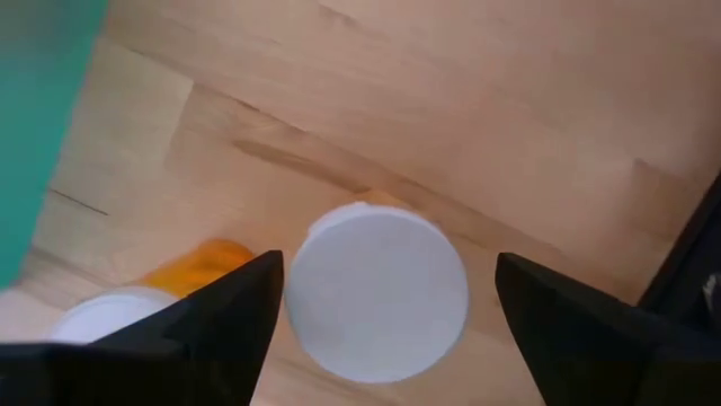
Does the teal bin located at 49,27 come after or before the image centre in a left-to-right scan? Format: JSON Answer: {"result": "before"}
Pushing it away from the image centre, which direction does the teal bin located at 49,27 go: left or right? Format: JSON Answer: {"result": "left"}
